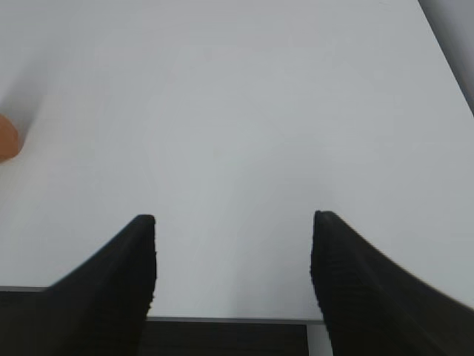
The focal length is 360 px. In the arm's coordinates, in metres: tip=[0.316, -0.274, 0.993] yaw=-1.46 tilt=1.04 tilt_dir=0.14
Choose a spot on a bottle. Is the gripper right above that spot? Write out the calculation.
Bottle: pixel (7, 138)
Going straight down, the gripper lands at: (243, 349)
Error right in the picture ≈ -0.261 m
Error up in the picture ≈ 0.219 m
Picture right, in the arm's axes = (cos(yaw), sin(yaw)) = (cos(-1.46), sin(-1.46)) = (0.111, -0.994)
Picture up, in the arm's axes = (-sin(yaw), cos(yaw)) = (0.994, 0.111)
Move = error right · picture right + error up · picture up = -0.261 · (0.111, -0.994) + 0.219 · (0.994, 0.111) = (0.189, 0.284) m
New position = tip + move = (0.316, -0.274) + (0.189, 0.284) = (0.505, 0.010) m
Length of the move = √(0.189² + 0.284²) = 0.341 m
Lined up (within 0.02 m)? 0.341 ≥ 0.02, so no
